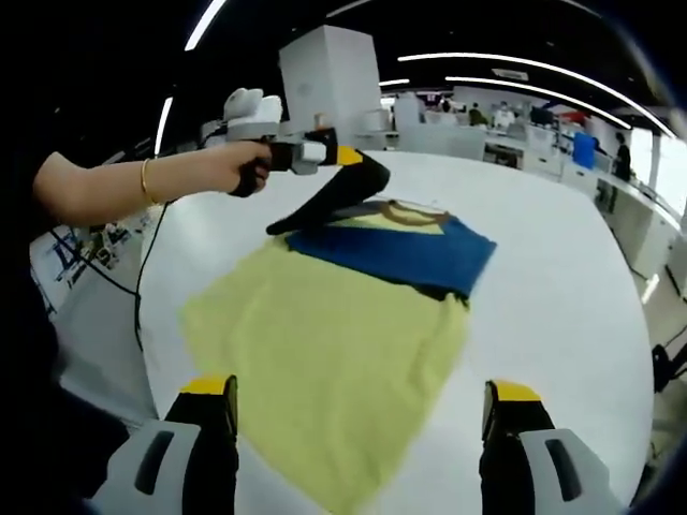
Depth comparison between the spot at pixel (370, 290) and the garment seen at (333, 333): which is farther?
The spot at pixel (370, 290).
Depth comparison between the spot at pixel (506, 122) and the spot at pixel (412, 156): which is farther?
The spot at pixel (506, 122).
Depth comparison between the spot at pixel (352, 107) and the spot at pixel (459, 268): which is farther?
The spot at pixel (352, 107).
